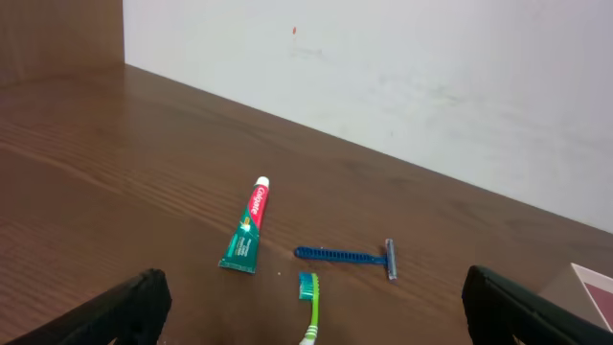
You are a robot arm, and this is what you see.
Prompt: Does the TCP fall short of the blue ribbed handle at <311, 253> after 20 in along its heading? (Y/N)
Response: N

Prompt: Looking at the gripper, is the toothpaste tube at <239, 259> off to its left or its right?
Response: left

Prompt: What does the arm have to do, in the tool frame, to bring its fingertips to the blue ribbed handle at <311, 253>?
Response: 0.1 in right, 6.0 in down, 7.5 in forward

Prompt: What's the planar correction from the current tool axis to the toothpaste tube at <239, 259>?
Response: 2.6 in left, 5.2 in down

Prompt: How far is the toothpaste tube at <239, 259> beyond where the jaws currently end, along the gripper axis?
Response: 6.3 in

